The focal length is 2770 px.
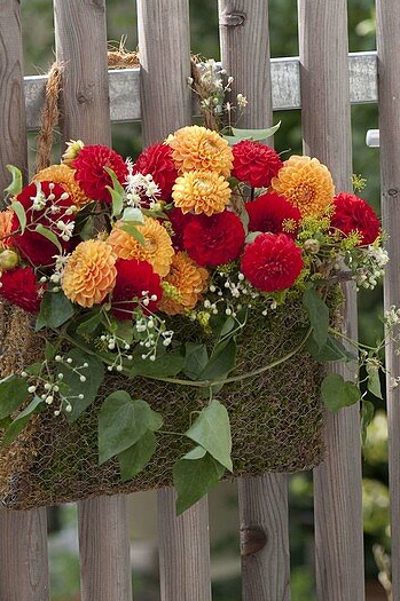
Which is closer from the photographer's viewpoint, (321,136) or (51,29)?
(321,136)

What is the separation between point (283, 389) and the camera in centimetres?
457

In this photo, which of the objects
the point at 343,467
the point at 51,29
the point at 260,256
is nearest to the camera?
the point at 260,256

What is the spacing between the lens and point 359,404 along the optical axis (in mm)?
5099

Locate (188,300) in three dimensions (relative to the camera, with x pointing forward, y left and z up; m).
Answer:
(4.33, 0.02, 0.00)

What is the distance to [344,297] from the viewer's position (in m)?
4.77

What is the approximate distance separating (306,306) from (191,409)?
0.25 metres

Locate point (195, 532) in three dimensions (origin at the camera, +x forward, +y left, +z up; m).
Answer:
(5.02, 0.01, -0.42)

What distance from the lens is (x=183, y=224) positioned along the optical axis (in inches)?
172

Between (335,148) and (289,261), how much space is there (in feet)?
2.46

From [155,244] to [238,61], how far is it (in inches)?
27.9

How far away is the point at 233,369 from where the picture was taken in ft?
14.5

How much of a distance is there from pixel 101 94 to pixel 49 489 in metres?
0.73

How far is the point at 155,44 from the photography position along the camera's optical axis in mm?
4843

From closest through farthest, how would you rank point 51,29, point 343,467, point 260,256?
point 260,256, point 343,467, point 51,29

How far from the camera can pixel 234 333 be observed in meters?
4.39

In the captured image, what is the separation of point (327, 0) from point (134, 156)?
30.6 feet

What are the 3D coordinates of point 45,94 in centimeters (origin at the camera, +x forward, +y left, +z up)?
(483, 27, 36)

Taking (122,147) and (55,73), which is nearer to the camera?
(55,73)

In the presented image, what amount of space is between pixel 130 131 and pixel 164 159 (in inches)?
414

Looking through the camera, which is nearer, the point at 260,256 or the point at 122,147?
the point at 260,256

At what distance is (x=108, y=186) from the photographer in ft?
14.2

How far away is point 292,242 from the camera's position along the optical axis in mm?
4335
